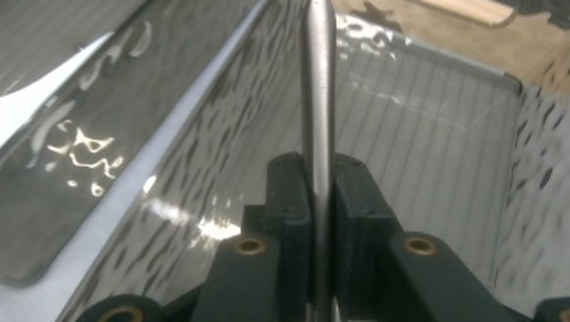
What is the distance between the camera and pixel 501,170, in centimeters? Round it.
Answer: 23cm from the camera.
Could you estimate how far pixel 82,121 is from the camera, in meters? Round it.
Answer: I'd estimate 0.16m.
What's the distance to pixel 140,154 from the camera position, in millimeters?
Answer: It's 214mm away.
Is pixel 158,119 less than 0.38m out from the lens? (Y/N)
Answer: Y
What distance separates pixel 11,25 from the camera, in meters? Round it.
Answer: Somewhere near 0.25m.
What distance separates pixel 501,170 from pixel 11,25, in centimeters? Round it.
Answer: approx 32cm
